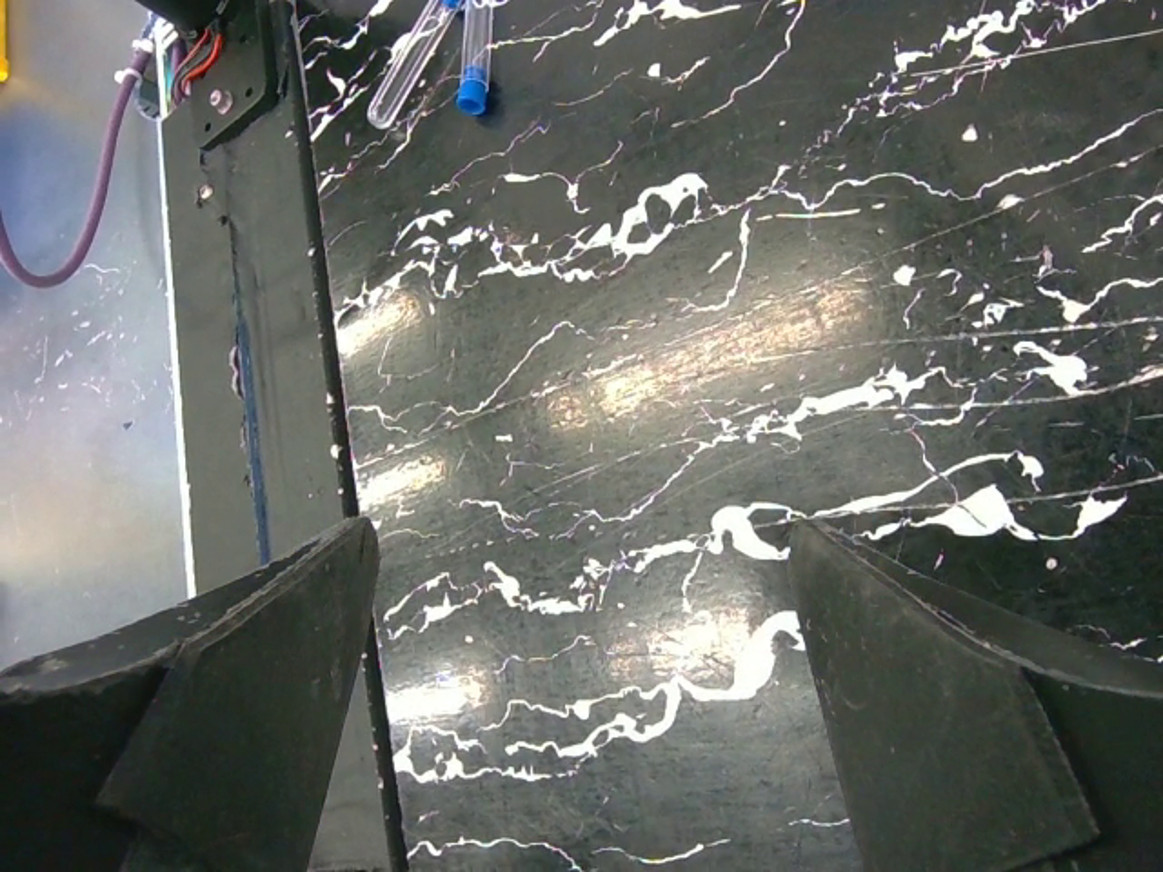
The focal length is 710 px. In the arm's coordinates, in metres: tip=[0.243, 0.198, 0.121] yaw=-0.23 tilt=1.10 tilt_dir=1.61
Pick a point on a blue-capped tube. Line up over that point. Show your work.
Blue-capped tube: pixel (426, 40)
Spot straight below the gripper: (738, 545)
Offset right in the image ≈ -0.149 m
Offset up in the image ≈ 0.257 m
Image right, in the arm's axes = (cos(yaw), sin(yaw)) = (cos(-0.23), sin(-0.23)) = (0.974, -0.228)
Image up, in the arm's axes = (-sin(yaw), cos(yaw)) = (0.228, 0.974)
Move = offset right × image right + offset up × image up = -0.149 × (0.974, -0.228) + 0.257 × (0.228, 0.974) = (-0.087, 0.284) m
Target = tip + move = (0.243, 0.198) + (-0.087, 0.284) = (0.156, 0.482) m
Length of the move = √((-0.087)² + 0.284²) = 0.297 m
Already lined up (within 0.02 m)? 0.297 ≥ 0.02, so no
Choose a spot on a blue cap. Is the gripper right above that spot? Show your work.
Blue cap: pixel (475, 89)
Spot straight below the gripper: (738, 545)
Offset right in the image ≈ -0.109 m
Offset up in the image ≈ 0.208 m
Image right, in the arm's axes = (cos(yaw), sin(yaw)) = (cos(-0.23), sin(-0.23)) = (0.974, -0.228)
Image up, in the arm's axes = (-sin(yaw), cos(yaw)) = (0.228, 0.974)
Move = offset right × image right + offset up × image up = -0.109 × (0.974, -0.228) + 0.208 × (0.228, 0.974) = (-0.059, 0.227) m
Target = tip + move = (0.243, 0.198) + (-0.059, 0.227) = (0.184, 0.425) m
Length of the move = √((-0.059)² + 0.227²) = 0.235 m
Lined up (within 0.02 m)? 0.235 ≥ 0.02, so no
